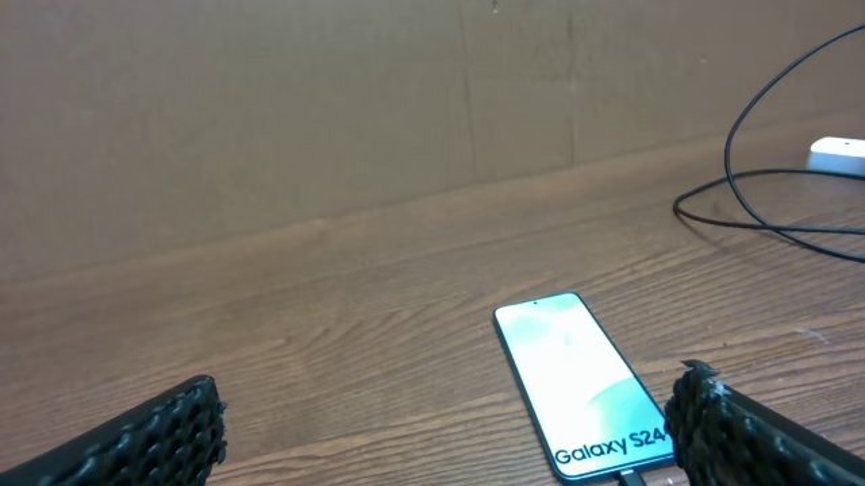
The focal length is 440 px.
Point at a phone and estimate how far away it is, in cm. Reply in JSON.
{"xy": [596, 412], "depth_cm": 27.2}
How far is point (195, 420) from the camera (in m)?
0.07
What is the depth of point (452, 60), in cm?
56.3
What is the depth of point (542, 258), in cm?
44.6
